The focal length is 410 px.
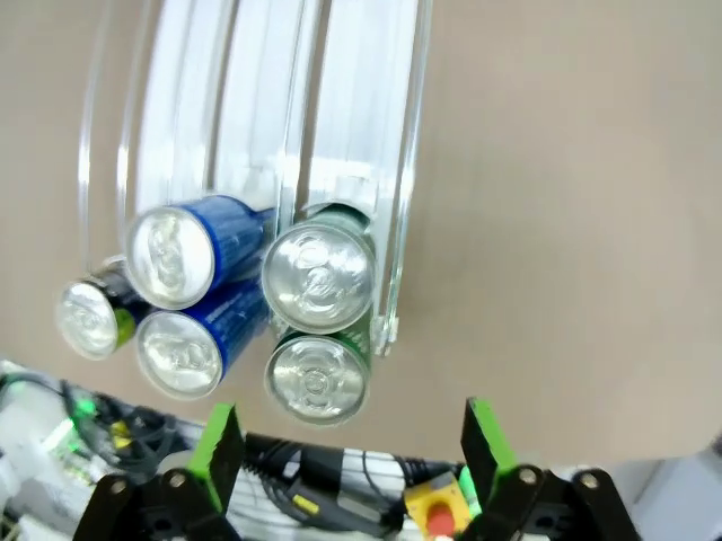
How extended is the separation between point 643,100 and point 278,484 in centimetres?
62.1

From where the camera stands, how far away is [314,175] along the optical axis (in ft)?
0.964

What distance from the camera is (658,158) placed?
281 mm

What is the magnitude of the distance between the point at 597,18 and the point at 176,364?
15.82 inches

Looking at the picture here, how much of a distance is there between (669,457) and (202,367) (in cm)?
51.6

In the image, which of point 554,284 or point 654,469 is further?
point 654,469

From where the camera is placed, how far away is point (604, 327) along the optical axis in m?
0.324

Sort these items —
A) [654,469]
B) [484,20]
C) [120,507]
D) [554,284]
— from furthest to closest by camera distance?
[654,469]
[554,284]
[484,20]
[120,507]

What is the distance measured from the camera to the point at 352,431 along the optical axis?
361mm

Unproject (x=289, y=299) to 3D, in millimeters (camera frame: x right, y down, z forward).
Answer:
(-32, 8, 178)

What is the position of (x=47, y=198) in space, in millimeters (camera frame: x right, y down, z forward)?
(-316, -83, 318)

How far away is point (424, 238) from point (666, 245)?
0.757ft

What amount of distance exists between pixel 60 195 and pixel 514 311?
43.7 cm

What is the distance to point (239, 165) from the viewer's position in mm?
295

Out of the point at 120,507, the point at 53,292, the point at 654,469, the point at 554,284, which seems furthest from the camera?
the point at 654,469

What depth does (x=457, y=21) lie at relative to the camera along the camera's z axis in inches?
10.44

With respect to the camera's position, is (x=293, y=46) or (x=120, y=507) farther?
(x=293, y=46)

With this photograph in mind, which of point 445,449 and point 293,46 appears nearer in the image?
point 293,46

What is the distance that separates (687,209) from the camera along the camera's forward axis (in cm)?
29.0

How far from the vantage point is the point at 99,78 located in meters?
0.286

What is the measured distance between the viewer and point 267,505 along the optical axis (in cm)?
57.2

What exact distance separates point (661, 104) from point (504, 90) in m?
0.157

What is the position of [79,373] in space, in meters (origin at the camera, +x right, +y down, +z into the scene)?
(-0.313, 0.102, 0.369)
